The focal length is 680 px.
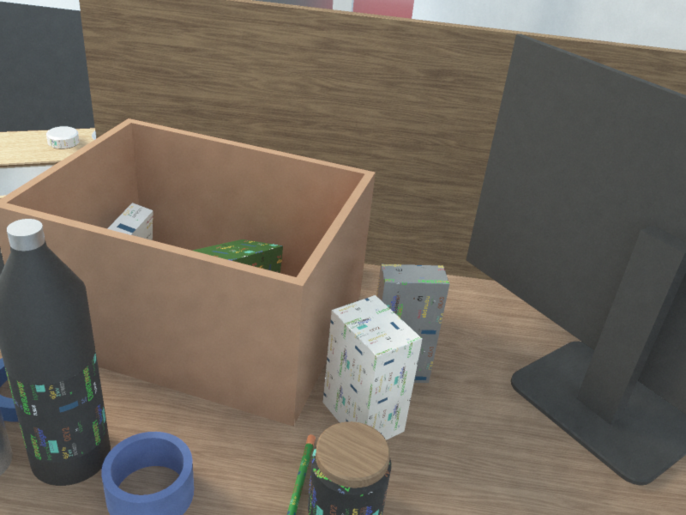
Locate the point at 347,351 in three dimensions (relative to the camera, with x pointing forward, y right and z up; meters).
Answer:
(0.806, 0.006, -0.111)

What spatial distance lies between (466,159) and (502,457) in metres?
0.642

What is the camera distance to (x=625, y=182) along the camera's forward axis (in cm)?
81.1

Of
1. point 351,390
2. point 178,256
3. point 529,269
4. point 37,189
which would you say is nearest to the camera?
point 178,256

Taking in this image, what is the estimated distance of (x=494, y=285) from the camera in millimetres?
1157

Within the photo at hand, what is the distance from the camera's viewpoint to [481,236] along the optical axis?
103.3cm

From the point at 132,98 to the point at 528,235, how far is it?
81.0 centimetres

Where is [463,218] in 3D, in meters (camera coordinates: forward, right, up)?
(1.388, 0.245, 0.079)

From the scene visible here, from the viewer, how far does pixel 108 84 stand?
1313 millimetres

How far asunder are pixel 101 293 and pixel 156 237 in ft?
1.066

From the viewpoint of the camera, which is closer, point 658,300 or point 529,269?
point 658,300

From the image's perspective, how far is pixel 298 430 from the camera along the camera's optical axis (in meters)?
0.858

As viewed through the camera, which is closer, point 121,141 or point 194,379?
point 194,379

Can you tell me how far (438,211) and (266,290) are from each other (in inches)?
27.48

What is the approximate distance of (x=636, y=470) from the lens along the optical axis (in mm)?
837

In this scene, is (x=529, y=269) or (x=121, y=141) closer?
(x=529, y=269)

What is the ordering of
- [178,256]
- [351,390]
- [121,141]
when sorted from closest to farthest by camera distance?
[178,256]
[351,390]
[121,141]

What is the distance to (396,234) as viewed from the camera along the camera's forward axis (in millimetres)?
1427

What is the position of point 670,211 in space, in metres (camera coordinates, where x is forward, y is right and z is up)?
(0.776, 0.371, 0.052)

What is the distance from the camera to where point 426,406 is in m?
0.911

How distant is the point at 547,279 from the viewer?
0.951 meters

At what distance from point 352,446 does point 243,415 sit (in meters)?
0.211

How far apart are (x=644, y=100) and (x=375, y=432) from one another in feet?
1.550
